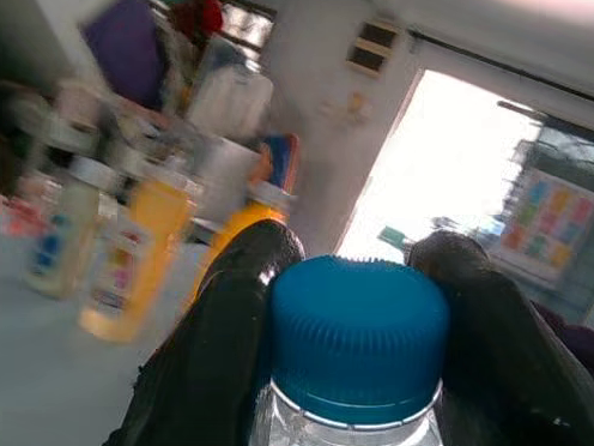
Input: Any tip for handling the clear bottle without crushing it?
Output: Grip gently around the rigid cap
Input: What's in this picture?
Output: Black gripper fingers are around a blue-capped clear bottle, with bottles of orange and pale liquid on a table and a bright doorway behind.
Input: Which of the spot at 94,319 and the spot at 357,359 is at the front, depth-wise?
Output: That's the spot at 357,359.
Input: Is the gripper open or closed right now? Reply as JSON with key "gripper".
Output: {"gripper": "closed"}
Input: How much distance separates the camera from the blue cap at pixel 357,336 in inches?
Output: The camera is 2.6 in from the blue cap at pixel 357,336.
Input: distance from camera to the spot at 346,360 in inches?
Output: Close to 2.7 in.
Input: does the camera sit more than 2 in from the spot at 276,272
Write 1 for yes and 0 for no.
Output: 1
